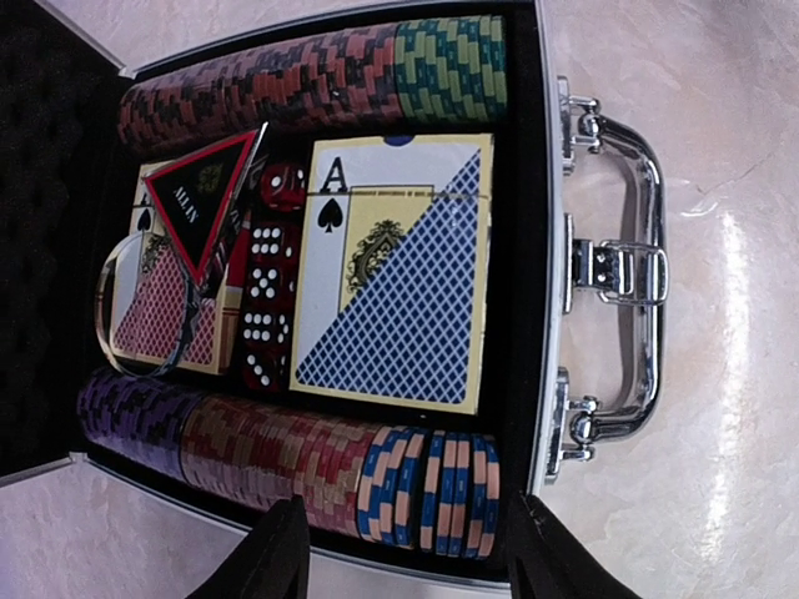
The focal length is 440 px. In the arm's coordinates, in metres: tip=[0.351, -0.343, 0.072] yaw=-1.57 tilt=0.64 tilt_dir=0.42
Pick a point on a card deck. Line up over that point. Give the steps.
Card deck: pixel (393, 268)
Where the gripper would land: (426, 493)
Offset right in the picture ≈ -0.013 m
Offset up in the picture ≈ 0.066 m
Picture right, in the arm's axes = (cos(yaw), sin(yaw)) = (cos(-1.57), sin(-1.57)) = (0.001, -1.000)
Picture up, in the arm's axes = (-sin(yaw), cos(yaw)) = (1.000, 0.001)
Move = offset right · picture right + offset up · picture up = -0.013 · (0.001, -1.000) + 0.066 · (1.000, 0.001) = (0.066, 0.013) m
Goal = tip + move = (0.351, -0.343) + (0.066, 0.013) = (0.417, -0.330) m
Length of the move = √(0.066² + 0.013²) = 0.067 m
Lined up before moving (within 0.02 m)? 0.067 ≥ 0.02, so no
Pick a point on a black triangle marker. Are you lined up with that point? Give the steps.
Black triangle marker: pixel (200, 200)
Where the gripper would land: (426, 493)
Offset right in the picture ≈ -0.087 m
Offset up in the picture ≈ 0.097 m
Picture right, in the arm's axes = (cos(yaw), sin(yaw)) = (cos(-1.57), sin(-1.57)) = (0.001, -1.000)
Picture up, in the arm's axes = (-sin(yaw), cos(yaw)) = (1.000, 0.001)
Move = offset right · picture right + offset up · picture up = -0.087 · (0.001, -1.000) + 0.097 · (1.000, 0.001) = (0.097, 0.087) m
Goal = tip + move = (0.351, -0.343) + (0.097, 0.087) = (0.448, -0.256) m
Length of the move = √(0.097² + 0.087²) = 0.130 m
Lined up (within 0.02 m)? 0.130 ≥ 0.02, so no
